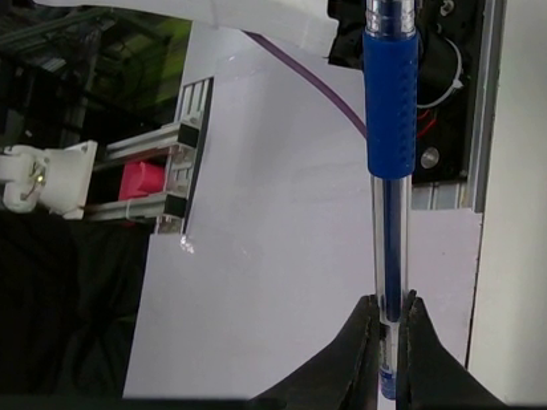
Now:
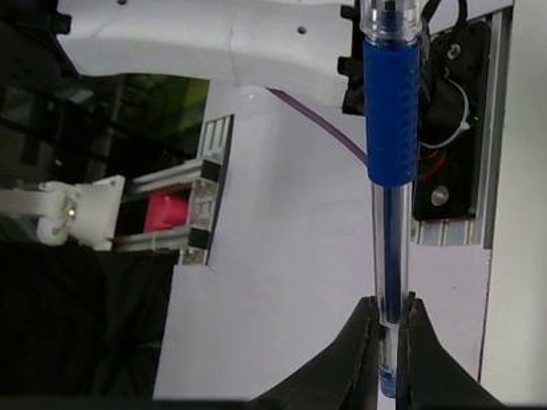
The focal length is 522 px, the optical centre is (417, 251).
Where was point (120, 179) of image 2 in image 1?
[92, 145]
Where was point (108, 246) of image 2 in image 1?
[79, 214]
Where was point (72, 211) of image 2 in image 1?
[41, 177]
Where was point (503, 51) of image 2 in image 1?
[499, 7]
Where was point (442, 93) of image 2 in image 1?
[435, 49]
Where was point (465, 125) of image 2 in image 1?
[458, 83]
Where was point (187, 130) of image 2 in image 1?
[165, 103]
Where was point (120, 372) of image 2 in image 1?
[93, 345]
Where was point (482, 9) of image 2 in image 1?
out of view
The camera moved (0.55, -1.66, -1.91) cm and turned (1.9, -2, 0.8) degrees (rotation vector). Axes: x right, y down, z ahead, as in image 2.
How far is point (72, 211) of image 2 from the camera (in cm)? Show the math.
Match in image 1: (41, 177)
Lens distortion: too large to triangulate
Estimated depth ≈ 93.3 cm
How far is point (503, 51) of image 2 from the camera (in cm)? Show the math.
Match in image 1: (499, 7)
Lens distortion: small
Without the rotation = (499, 7) rotated by (-1.9, 2, -0.8) degrees = (513, 25)
Disparity in y = 25 - 51 = -26 px
Pixels from centre = 25 - 251 = -226 px
Depth = (focal length * move down - pixels from centre * move ahead) / disparity = (522 * (-1.66) - (-226) * (-1.91)) / (-26) = (-866.52 - 431.66) / (-26) = -1298.18 / (-26) = 49.9 cm
